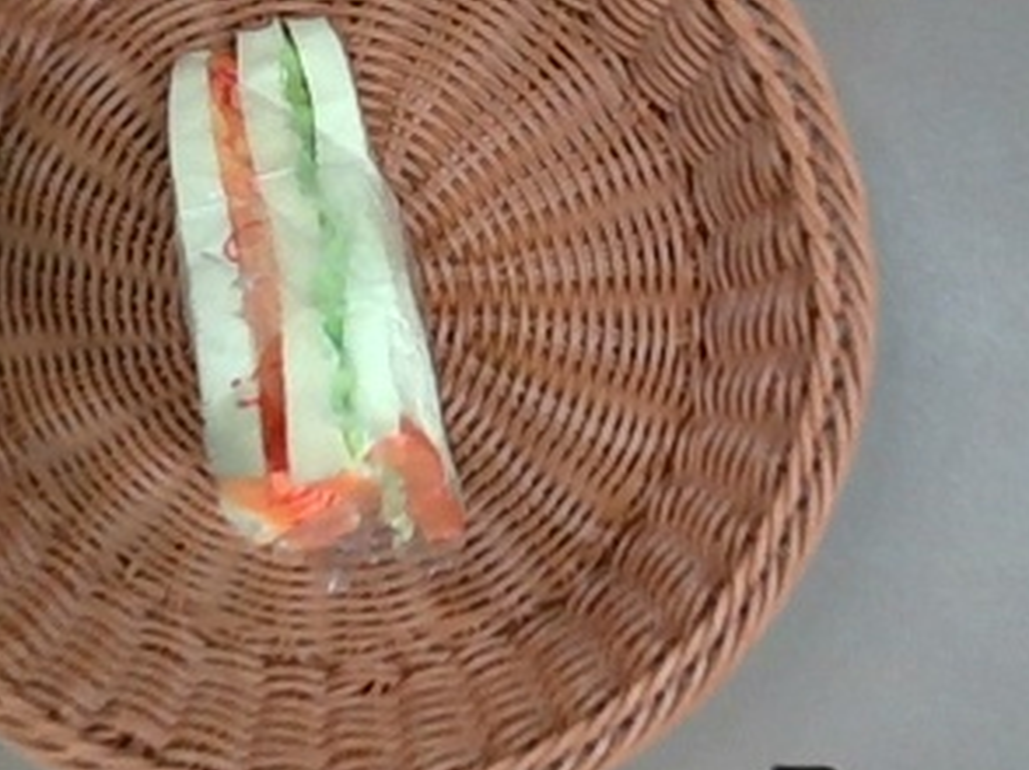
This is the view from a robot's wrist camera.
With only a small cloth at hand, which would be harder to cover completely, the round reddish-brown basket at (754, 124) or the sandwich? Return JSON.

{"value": "the round reddish-brown basket"}

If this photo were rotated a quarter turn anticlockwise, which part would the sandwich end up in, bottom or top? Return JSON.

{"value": "bottom"}

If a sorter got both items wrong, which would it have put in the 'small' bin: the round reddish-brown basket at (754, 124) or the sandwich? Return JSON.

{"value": "the round reddish-brown basket"}

